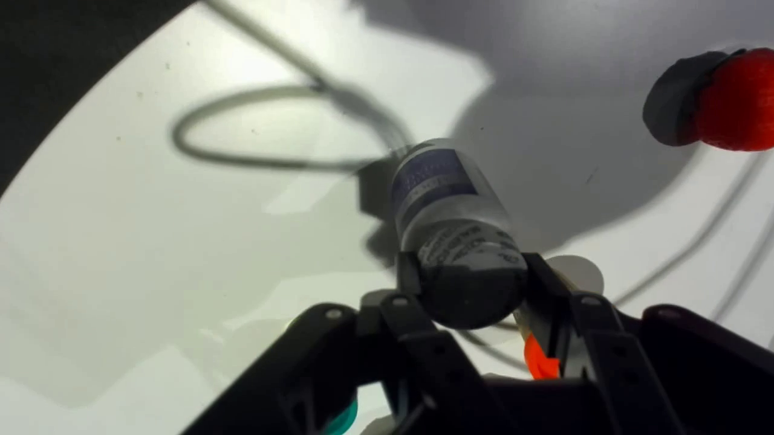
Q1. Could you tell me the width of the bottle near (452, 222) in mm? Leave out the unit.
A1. 38

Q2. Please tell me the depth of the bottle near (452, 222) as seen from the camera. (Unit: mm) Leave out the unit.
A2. 155

